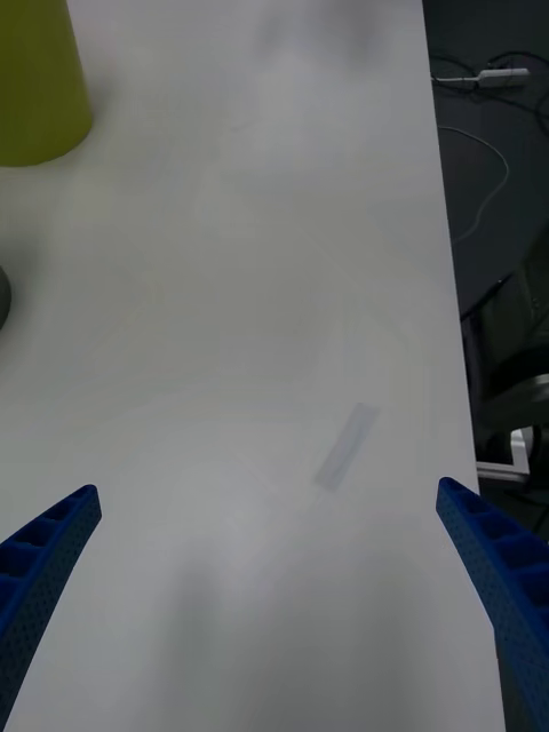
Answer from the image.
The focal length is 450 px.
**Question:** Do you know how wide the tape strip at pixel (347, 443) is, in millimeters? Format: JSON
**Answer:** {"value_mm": 19}

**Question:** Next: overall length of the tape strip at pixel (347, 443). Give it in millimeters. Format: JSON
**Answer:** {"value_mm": 83}

